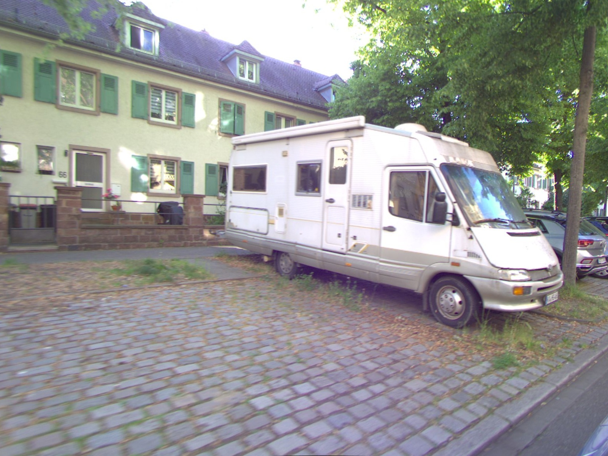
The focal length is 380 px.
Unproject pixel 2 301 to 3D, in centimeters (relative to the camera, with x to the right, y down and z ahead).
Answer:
(-395, 93, 515)

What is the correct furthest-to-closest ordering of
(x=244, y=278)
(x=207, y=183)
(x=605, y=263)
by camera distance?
(x=207, y=183) > (x=605, y=263) > (x=244, y=278)

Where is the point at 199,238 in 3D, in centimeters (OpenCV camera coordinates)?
(-332, 30, 1225)

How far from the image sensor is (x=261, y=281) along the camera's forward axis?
7.29m

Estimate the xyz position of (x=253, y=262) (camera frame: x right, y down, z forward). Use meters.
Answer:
(-1.16, 0.76, 8.81)

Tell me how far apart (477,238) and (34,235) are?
10389mm

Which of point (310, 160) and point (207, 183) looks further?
point (207, 183)

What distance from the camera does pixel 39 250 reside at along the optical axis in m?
9.68

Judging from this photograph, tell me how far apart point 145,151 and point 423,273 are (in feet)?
42.8

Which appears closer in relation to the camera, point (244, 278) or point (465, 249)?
point (465, 249)

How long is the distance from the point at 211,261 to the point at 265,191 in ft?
7.36

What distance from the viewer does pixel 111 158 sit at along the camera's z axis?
46.8ft

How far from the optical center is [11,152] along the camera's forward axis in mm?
12757

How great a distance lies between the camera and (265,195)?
7.95m

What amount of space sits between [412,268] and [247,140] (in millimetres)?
4671

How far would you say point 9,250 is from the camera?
9.32 meters

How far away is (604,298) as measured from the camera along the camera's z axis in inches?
255

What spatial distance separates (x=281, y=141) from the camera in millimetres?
7482

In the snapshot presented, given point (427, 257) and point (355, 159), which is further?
point (355, 159)

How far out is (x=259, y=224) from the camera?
814cm

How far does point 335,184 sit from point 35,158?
11.6 metres

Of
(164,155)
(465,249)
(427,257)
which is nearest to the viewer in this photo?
(465,249)

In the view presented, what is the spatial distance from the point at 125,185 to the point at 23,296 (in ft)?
32.6
